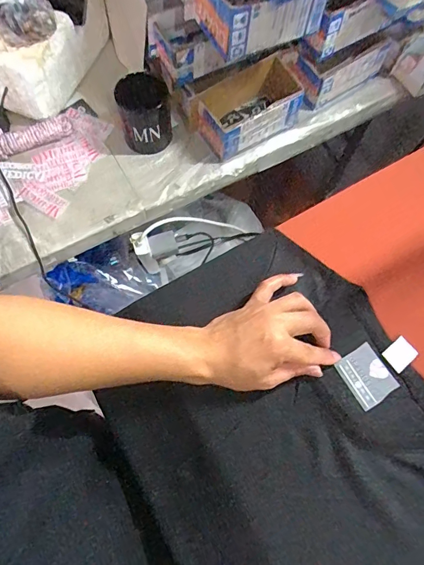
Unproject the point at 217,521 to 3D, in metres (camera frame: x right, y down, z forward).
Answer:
(0.006, 0.235, 0.404)

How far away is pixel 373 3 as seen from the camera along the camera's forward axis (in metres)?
0.62

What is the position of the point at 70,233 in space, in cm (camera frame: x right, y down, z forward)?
(-22.3, -7.7, 64.8)

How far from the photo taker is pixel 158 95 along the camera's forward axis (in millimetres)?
614

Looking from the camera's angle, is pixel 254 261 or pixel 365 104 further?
pixel 365 104

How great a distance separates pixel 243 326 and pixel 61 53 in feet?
1.83

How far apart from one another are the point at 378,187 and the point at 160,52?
0.39m

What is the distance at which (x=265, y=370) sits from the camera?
15.54 inches

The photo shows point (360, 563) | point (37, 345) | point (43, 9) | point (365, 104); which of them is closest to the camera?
point (37, 345)

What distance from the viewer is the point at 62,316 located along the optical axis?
357 mm

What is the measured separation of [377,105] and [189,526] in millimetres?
739

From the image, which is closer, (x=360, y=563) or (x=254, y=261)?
(x=360, y=563)

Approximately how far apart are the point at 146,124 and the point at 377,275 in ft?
1.35

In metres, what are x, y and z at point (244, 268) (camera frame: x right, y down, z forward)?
(0.038, -0.017, 0.482)

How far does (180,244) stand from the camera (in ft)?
2.57

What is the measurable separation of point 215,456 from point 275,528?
8.8 centimetres

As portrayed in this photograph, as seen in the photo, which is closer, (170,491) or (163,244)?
(170,491)

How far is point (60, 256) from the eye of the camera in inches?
25.57

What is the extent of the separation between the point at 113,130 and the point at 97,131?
0.03 metres

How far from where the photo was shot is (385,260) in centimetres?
49.1

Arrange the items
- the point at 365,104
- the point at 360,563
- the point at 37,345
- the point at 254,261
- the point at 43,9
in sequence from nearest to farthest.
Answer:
the point at 37,345
the point at 360,563
the point at 254,261
the point at 43,9
the point at 365,104

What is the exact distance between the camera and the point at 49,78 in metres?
0.65

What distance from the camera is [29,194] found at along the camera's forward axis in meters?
0.67
